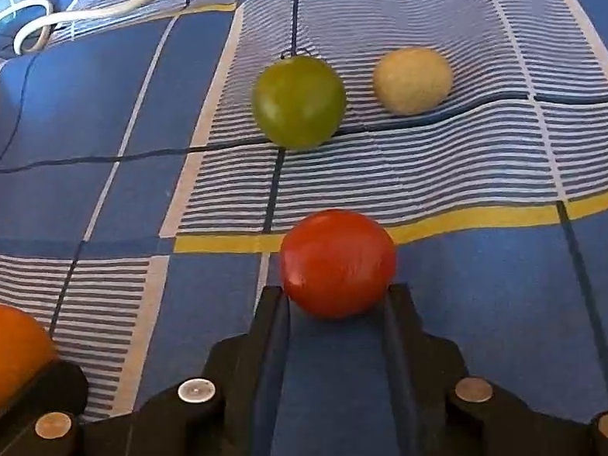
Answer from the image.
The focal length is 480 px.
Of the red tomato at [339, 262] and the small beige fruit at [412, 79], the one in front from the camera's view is the red tomato.
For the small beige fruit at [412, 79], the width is three centimetres.
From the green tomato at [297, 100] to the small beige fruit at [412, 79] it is four centimetres.
